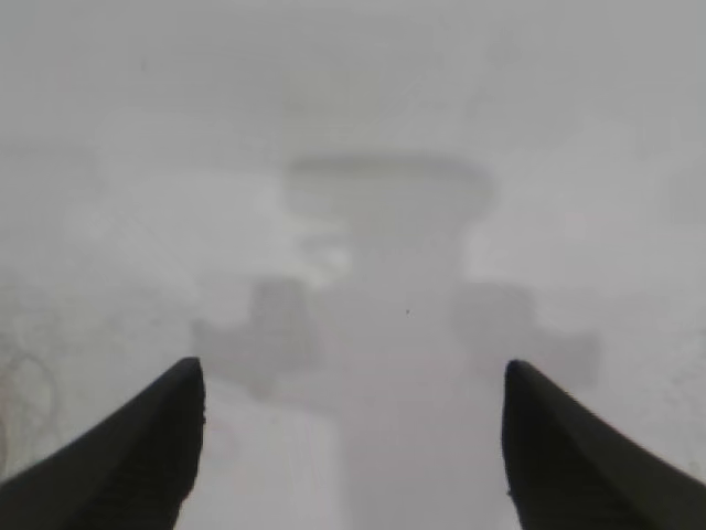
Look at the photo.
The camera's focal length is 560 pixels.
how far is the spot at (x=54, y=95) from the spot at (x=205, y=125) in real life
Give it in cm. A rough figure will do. 6
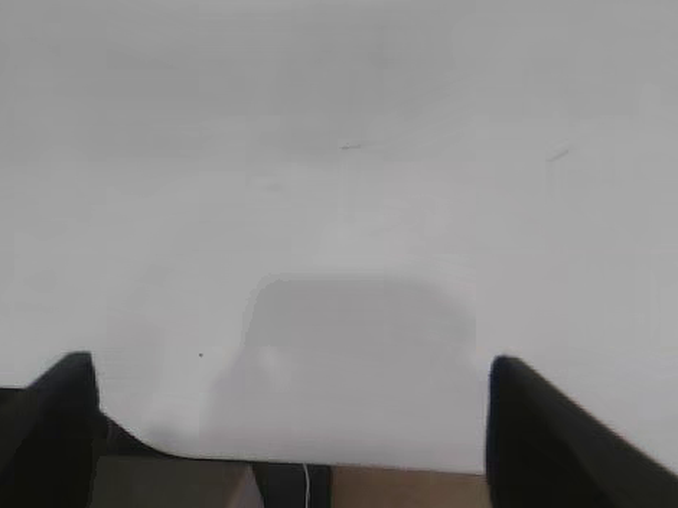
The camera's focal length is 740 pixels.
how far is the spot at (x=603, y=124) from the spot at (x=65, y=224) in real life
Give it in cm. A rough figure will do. 20
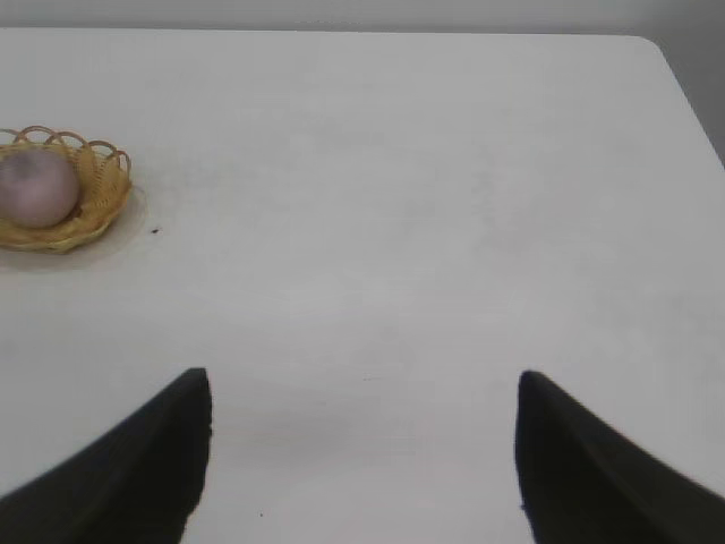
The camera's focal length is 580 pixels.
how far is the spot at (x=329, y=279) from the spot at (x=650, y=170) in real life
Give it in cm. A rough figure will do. 27
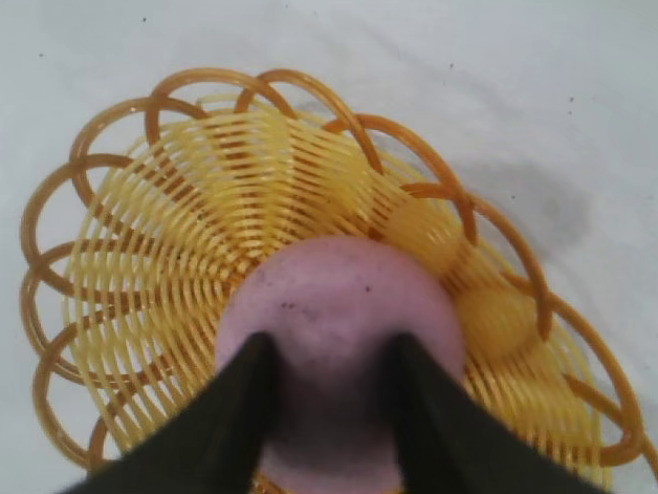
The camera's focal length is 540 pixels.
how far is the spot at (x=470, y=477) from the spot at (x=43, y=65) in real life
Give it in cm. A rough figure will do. 19
